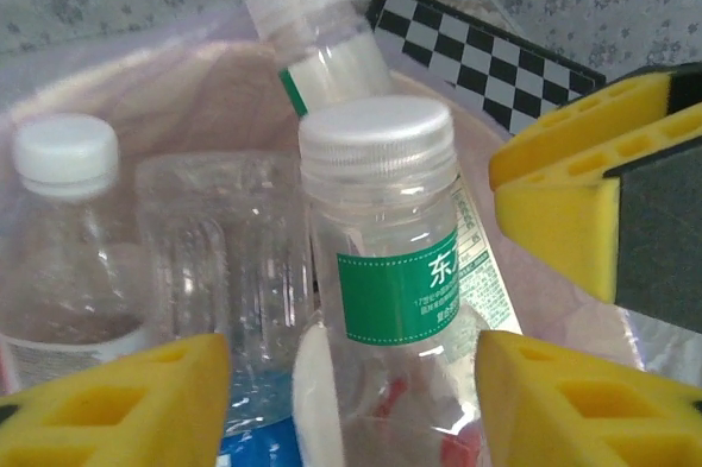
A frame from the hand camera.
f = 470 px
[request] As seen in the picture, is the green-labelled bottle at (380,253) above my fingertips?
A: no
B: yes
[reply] B
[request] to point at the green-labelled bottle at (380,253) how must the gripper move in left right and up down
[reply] right 0.007 m, up 0.006 m
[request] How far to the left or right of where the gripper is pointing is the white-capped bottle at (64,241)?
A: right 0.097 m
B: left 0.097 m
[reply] B
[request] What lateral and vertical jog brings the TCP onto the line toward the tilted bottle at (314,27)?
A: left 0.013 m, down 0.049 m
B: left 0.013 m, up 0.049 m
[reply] B
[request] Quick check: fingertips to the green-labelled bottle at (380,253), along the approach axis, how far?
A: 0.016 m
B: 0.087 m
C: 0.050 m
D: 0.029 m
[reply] D
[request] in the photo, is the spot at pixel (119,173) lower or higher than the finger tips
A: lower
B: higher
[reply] B
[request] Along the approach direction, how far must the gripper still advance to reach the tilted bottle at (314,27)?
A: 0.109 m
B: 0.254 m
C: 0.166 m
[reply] A
